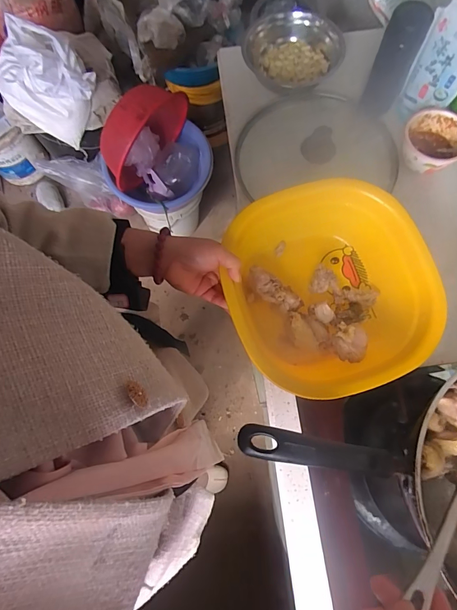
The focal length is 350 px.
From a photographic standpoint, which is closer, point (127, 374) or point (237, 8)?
point (127, 374)

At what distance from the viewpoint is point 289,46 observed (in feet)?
2.45

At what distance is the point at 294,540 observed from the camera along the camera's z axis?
50.4cm

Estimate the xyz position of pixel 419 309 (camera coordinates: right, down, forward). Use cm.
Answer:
(25.9, 0.6, 47.9)

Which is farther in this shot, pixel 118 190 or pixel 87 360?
pixel 118 190

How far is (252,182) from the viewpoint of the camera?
2.348ft

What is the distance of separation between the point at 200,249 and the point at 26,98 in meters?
1.16

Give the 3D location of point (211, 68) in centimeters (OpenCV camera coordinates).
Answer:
(-5.6, -78.3, 114.8)

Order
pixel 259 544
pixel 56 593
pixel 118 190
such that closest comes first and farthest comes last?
1. pixel 56 593
2. pixel 118 190
3. pixel 259 544

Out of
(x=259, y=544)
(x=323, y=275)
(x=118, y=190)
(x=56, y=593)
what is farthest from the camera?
(x=259, y=544)

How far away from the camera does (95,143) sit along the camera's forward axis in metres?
1.37

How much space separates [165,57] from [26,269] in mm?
1147

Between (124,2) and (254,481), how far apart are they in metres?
1.96

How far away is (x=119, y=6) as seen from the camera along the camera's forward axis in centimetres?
123.6

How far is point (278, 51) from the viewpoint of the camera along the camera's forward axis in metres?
0.74

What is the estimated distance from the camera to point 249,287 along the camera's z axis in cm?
52.3

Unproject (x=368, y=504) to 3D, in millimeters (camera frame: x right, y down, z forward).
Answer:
(243, 347, 614)

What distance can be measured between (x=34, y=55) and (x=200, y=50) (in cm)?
52.0

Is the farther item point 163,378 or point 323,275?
point 323,275

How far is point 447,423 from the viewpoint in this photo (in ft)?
1.42

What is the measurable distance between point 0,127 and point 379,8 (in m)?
1.29

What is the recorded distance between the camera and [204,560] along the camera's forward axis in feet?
4.07

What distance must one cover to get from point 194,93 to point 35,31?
0.53 metres
